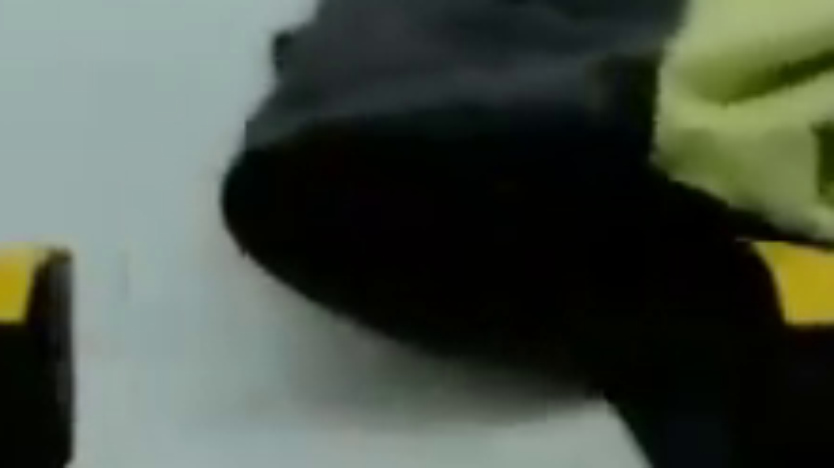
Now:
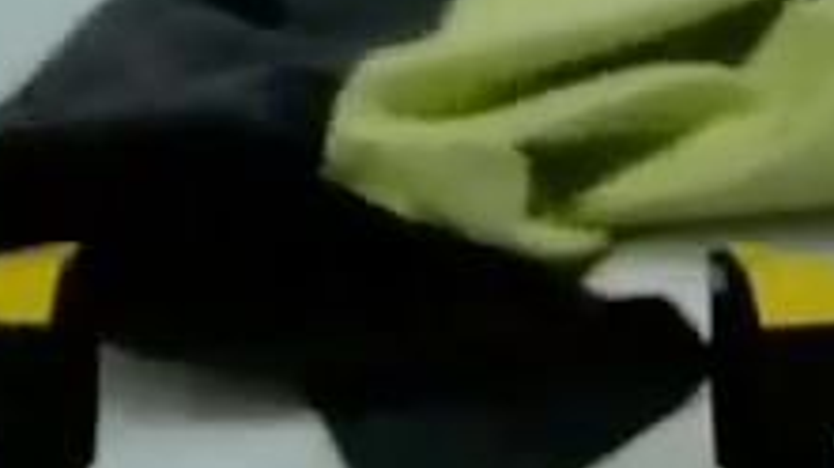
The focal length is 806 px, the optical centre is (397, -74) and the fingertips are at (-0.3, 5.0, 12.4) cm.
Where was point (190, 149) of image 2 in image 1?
[532, 140]
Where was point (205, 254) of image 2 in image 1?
[531, 247]
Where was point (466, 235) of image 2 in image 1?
[771, 220]
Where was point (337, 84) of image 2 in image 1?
[656, 73]
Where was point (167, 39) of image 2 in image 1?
[426, 16]
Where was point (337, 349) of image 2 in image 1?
[632, 335]
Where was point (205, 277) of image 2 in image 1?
[525, 270]
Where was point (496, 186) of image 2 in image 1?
[798, 170]
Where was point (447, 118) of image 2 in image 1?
[735, 104]
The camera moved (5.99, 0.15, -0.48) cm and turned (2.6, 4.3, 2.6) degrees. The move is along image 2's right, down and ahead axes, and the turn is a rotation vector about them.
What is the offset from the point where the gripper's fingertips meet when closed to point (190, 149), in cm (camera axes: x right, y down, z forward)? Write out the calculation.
Match in image 1: (532, 140)
Lens distortion: small
Corrected for the turn = (532, 140) rotated by (-2.6, -4.3, -2.6) degrees = (482, 172)
Shift in x = 482 - 190 = 292 px
Pixels from centre = 482 - 397 = 85 px
Depth = (focal length · move right - pixels from centre · move ahead) / shift = (806 · 5.99 - 85 · (-0.48)) / 292 = (4827.94 - (-40.8)) / 292 = 4868.74 / 292 = 16.7 cm
Right of the camera ≈ -4.5 cm
Down from the camera ≈ 4.9 cm
From the fingertips = (right, down, depth) - fingertips = (-4.5, 4.9, 16.7) - (-0.3, 5.0, 12.4) = (-4.2, -0.1, 4.3) cm
Is that point where the fingertips would close? no
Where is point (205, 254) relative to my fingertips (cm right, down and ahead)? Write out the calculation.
Match in image 1: (531, 247)
Lens distortion: too large to triangulate
Estimated depth ≈ 15.8 cm
Right of the camera ≈ -4.1 cm
Down from the camera ≈ 7.0 cm
From the fingertips = (right, down, depth) - fingertips = (-4.1, 7.0, 15.8) - (-0.3, 5.0, 12.4) = (-3.8, 2.0, 3.4) cm
Is that point where the fingertips would close? no
